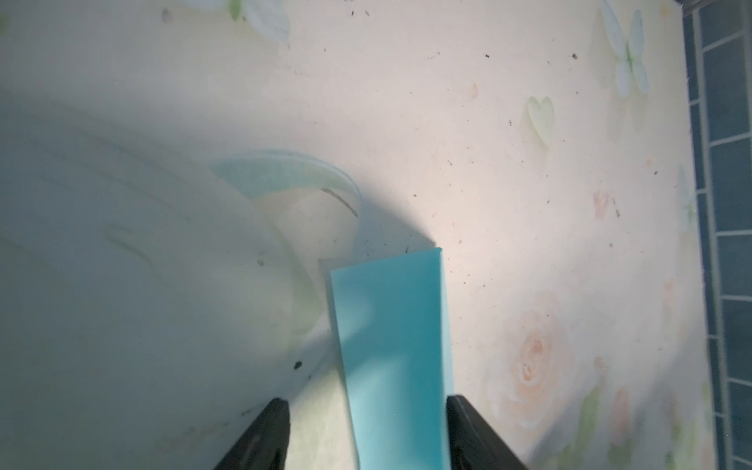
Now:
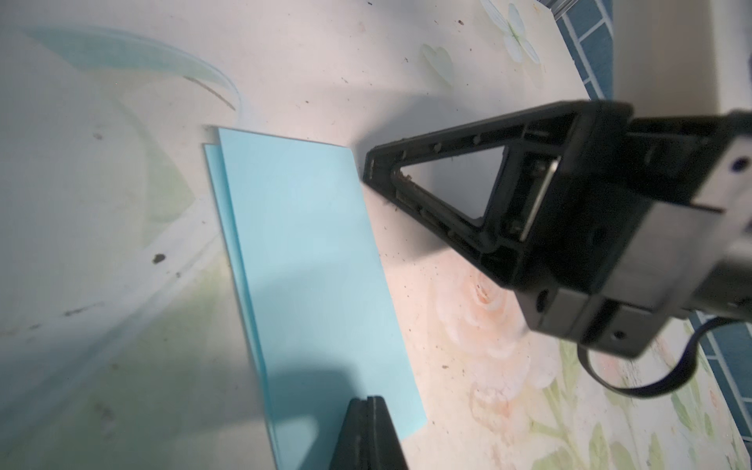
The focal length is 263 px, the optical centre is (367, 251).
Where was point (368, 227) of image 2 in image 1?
[447, 320]
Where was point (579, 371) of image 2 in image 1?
[592, 435]
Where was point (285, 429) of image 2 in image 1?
out of view
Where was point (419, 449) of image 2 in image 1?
out of view
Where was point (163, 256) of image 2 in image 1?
[300, 363]
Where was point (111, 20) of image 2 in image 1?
[271, 140]
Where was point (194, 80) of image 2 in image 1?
[329, 191]
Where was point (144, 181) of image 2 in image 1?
[290, 299]
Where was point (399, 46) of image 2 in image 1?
[506, 106]
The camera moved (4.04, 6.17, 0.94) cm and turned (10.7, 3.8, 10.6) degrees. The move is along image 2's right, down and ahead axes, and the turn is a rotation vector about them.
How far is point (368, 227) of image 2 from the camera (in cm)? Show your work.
Match in image 1: (447, 320)
Lens distortion: small
With the camera's turn undone = (447, 320) rotated by (-10.7, -3.8, -10.6) degrees = (449, 358)
Shift in y = 358 - 227 = 131 px
Pixels from centre = 358 - 251 = 107 px
Depth = (focal length * move down - pixels from centre * move ahead) / shift = (263 * 6.17 - 107 * 0.94) / 131 = (1622.71 - 100.58) / 131 = 1522.13 / 131 = 11.6 cm
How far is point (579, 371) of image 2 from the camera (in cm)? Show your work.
Match in image 1: (592, 435)
Lens distortion: small, but non-square pixels can throw off triangulation
Estimated depth: about 19.4 cm
